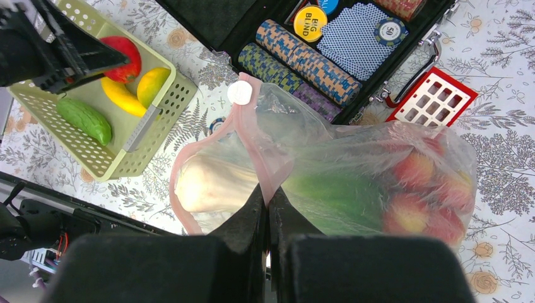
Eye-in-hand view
In a 1x2 grid whose cells are indexed by increasing x, which cell contains the yellow banana, column 1 or column 0?
=> column 0
For the round yellow fruit at (152, 79) to come early in a sideways sweep across the picture, which side should the sweep start on, right or left?
=> left
Suppose the yellow banana gets bumped rightward in the photo. Does that move it toward the centre?
=> yes
